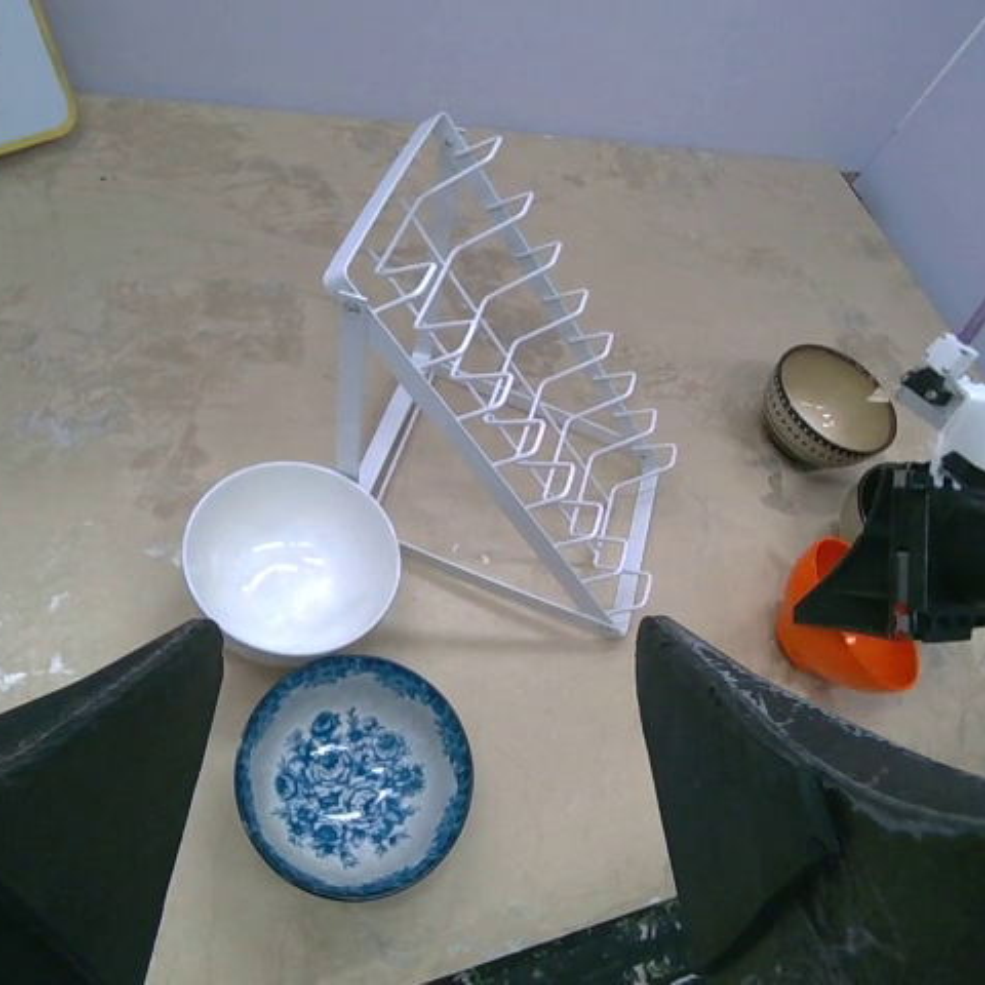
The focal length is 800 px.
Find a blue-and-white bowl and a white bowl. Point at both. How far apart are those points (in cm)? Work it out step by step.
Blue-and-white bowl: pixel (353, 780), depth ~ 43.7 cm
White bowl: pixel (290, 548), depth ~ 47.9 cm
Offset in the image plane ~ 13.2 cm
Depth offset = 47.9 - 43.7 = 4.2 cm
Distance = sqrt(offset in the image plane**2 + depth offset**2) = sqrt(13.2**2 + 4.2**2) = 13.9 cm
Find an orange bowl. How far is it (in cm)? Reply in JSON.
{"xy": [860, 661], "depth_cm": 51.9}
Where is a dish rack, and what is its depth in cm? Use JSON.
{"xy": [487, 349], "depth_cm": 64.8}
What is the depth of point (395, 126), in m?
0.764
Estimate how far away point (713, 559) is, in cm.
60.6
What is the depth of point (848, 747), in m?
0.084
